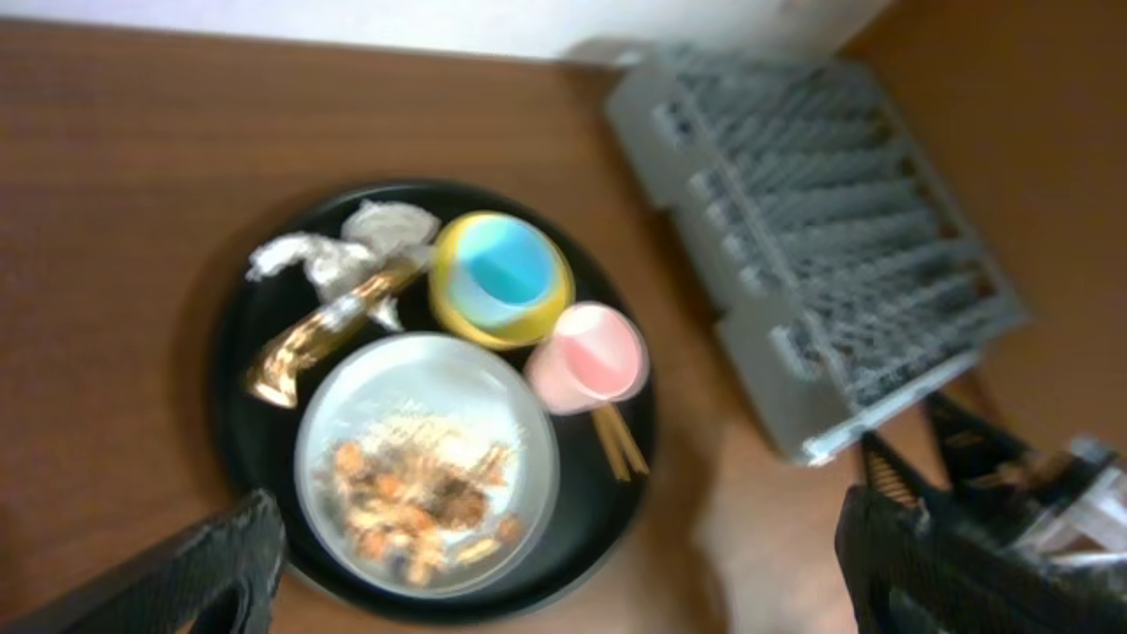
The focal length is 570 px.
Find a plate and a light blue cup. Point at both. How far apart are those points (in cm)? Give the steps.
Plate: at (412, 377), depth ≈ 44.0 cm
Light blue cup: at (502, 275), depth ≈ 44.3 cm
Offset in the image plane ≈ 10.5 cm
Depth offset = 44.3 - 44.0 = 0.3 cm
Total distance = √(offset in the image plane² + depth offset²) = √(10.5² + 0.3²) = 10.5 cm
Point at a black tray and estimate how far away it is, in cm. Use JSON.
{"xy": [272, 302], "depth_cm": 42.1}
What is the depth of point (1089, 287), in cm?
74.2
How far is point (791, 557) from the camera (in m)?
0.56
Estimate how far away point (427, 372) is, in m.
0.45
